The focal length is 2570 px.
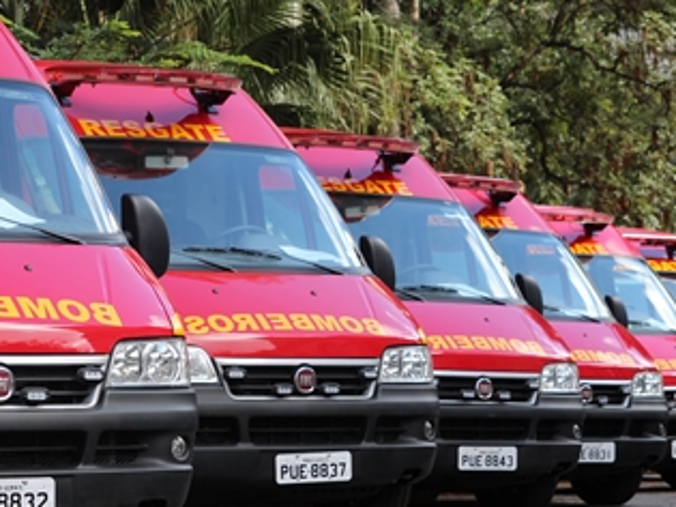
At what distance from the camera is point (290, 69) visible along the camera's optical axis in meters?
21.9

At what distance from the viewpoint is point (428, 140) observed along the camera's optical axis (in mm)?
28139

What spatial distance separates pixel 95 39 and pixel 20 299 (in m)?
10.4

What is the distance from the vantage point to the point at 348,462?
11.7 metres

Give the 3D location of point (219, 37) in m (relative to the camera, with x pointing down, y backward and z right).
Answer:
(-1.83, -21.73, -1.00)

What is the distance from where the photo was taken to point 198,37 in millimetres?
21664

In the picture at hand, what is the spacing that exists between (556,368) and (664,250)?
27.5 feet

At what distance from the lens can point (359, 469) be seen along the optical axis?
11.7 meters

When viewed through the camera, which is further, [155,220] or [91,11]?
[91,11]

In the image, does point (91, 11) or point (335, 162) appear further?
point (91, 11)

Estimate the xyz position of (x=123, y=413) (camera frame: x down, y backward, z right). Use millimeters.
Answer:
(565, -9047, -758)

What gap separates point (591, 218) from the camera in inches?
780

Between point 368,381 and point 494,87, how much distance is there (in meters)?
18.5

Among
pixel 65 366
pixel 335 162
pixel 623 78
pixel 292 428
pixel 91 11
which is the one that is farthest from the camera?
pixel 623 78

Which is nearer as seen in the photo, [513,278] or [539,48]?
[513,278]

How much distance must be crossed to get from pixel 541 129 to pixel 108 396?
25.1m

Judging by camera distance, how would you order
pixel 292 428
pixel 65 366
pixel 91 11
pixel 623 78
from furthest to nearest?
pixel 623 78 > pixel 91 11 > pixel 292 428 > pixel 65 366

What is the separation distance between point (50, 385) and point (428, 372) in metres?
3.54

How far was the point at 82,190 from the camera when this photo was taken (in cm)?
994

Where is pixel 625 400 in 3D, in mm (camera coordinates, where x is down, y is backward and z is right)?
(947, -16562, 1853)

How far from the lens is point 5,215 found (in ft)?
31.4

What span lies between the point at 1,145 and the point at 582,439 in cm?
691

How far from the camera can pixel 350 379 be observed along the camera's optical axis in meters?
11.7
